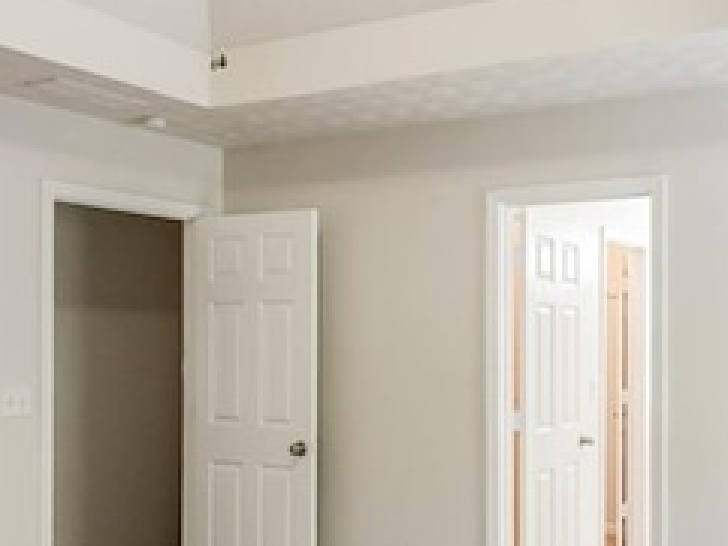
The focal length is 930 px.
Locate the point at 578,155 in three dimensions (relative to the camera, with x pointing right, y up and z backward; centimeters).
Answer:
(89, 48, -381)

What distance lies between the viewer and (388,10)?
3.67m

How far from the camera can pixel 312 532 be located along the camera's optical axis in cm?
434

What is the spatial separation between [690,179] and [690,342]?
24.8 inches

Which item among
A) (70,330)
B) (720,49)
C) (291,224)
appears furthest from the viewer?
(70,330)

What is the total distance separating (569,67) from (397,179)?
1232 millimetres

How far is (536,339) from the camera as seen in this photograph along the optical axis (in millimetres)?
4256

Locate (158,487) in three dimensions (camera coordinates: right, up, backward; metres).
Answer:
(-1.22, -1.35, -6.07)

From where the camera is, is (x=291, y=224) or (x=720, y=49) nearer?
(x=720, y=49)

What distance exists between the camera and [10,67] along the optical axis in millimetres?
3850

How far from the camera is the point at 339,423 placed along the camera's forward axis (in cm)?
451

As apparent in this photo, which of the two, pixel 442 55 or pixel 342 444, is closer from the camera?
pixel 442 55

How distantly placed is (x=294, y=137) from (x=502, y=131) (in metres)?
1.11

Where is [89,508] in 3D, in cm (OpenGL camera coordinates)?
(-153, -138, -571)

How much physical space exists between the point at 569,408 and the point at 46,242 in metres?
2.42

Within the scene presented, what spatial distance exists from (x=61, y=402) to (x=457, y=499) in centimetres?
263

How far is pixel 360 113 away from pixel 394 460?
1.55 meters

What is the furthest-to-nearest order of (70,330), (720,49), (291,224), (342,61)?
(70,330) > (291,224) > (342,61) > (720,49)

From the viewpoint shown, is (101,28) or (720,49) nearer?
(720,49)

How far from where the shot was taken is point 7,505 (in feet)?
13.6

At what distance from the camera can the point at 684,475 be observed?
11.1 ft

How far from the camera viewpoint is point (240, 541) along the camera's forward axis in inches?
182

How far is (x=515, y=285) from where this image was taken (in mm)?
4130
